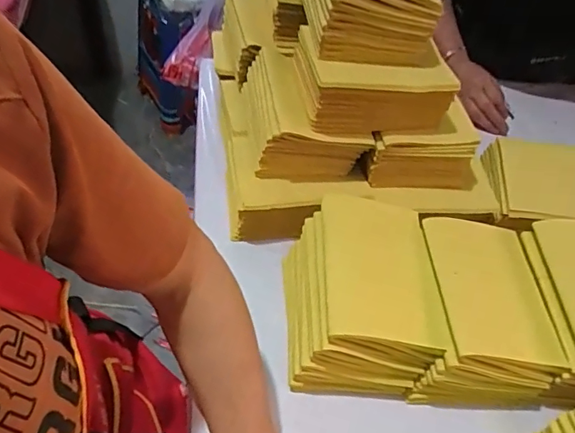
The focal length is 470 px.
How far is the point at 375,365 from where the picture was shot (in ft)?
1.468

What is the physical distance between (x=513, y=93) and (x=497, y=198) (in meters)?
0.401

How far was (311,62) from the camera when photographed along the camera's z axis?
0.526 metres

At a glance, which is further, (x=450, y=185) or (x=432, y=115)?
(x=450, y=185)

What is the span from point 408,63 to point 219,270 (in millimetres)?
323

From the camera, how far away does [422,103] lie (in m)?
0.526

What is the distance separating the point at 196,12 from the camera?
160.3cm

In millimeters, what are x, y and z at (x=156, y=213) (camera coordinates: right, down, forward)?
(-85, -2, 306)

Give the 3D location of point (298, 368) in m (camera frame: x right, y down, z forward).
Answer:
(0.010, 0.145, 0.455)

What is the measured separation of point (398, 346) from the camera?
1.384ft

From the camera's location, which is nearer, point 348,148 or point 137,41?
point 348,148

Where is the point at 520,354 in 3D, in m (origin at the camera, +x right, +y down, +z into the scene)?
(0.211, 0.124, 0.429)

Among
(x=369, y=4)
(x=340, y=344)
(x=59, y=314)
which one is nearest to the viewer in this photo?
(x=59, y=314)

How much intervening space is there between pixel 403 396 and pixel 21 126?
0.426 m

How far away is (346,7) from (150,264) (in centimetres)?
32.1

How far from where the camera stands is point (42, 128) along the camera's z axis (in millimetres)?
207

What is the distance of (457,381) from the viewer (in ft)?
1.478

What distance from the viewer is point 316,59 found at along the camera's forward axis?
1.706 ft

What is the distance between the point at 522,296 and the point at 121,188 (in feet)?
1.344

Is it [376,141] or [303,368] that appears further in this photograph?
[376,141]

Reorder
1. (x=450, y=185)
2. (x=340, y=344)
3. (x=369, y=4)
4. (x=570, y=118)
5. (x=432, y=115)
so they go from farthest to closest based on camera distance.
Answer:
(x=570, y=118) → (x=450, y=185) → (x=432, y=115) → (x=369, y=4) → (x=340, y=344)

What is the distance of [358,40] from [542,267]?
31.5 centimetres

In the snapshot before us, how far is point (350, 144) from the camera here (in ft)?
1.785
